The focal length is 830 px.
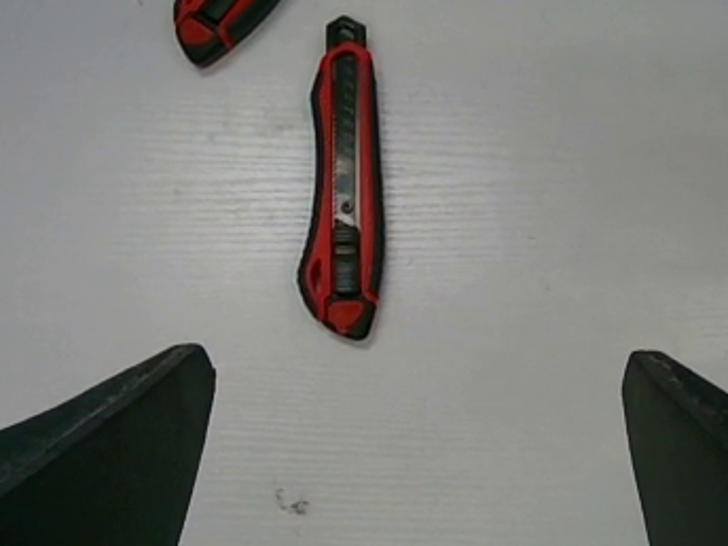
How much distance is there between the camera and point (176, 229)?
1.368ft

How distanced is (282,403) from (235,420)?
23 mm

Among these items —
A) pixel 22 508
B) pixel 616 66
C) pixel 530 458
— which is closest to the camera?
pixel 22 508

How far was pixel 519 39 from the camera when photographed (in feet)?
1.372

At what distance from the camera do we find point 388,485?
0.386 m

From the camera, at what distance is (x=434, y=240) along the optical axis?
15.92 inches

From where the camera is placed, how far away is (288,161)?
418 mm

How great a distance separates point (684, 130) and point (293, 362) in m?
0.226

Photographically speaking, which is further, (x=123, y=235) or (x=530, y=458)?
(x=123, y=235)

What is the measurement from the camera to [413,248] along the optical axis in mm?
404

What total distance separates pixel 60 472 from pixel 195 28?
35.5 cm

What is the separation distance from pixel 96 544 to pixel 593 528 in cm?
31.3

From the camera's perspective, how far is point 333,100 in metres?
0.405

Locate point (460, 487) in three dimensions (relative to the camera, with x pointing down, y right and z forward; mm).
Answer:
(100, 45, 383)

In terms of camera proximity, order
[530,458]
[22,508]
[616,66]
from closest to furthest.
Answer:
1. [22,508]
2. [530,458]
3. [616,66]

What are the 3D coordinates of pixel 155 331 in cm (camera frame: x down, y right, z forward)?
(2.8, -9.9, 40.9)

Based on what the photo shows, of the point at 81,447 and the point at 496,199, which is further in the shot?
the point at 496,199

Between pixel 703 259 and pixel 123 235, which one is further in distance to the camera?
pixel 123 235

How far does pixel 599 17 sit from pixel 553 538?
0.853 feet

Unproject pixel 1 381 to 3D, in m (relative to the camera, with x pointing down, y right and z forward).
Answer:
(0.052, -0.172, 0.411)

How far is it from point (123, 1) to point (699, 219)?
0.314 m

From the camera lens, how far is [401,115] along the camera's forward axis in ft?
1.367

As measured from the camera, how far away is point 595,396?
38.4 cm
